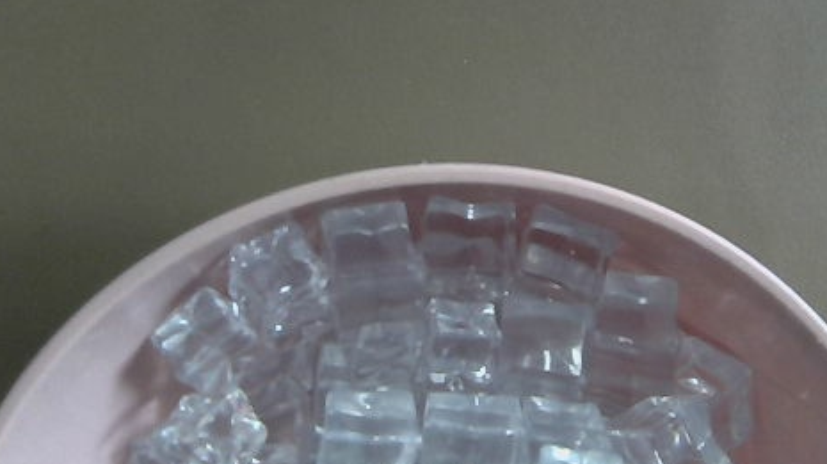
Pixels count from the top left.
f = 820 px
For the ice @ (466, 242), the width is 24 millimetres.
